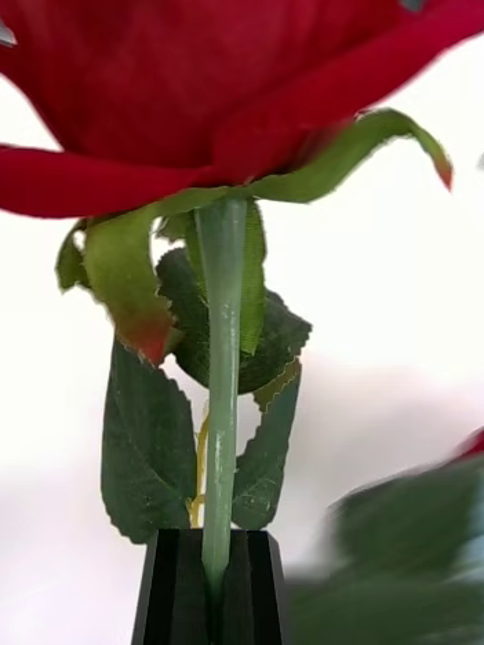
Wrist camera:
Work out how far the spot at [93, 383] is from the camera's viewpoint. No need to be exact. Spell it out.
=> twenty-five centimetres
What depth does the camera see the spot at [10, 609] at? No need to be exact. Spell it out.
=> twenty-one centimetres
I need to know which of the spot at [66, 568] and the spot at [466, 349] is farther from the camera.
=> the spot at [466, 349]
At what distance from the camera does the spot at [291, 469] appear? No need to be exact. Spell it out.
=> twenty-seven centimetres
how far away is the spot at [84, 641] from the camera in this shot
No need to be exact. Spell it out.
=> twenty-two centimetres
